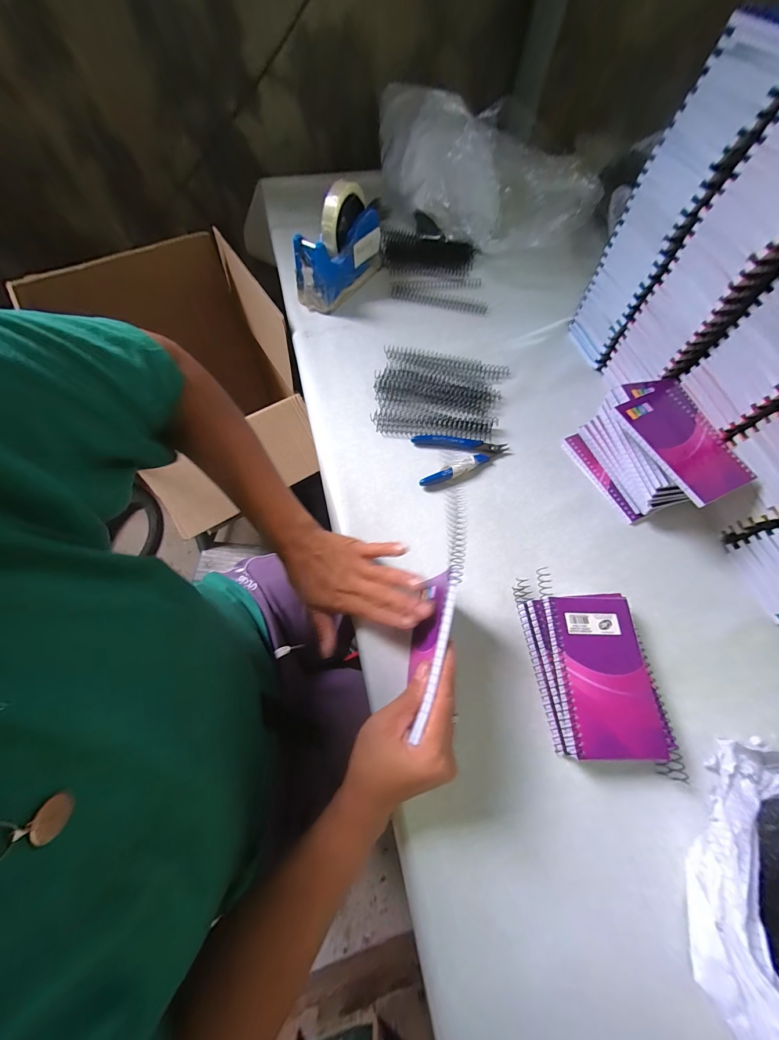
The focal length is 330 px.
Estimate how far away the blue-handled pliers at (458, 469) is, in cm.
41.4
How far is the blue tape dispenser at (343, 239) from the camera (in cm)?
49.1
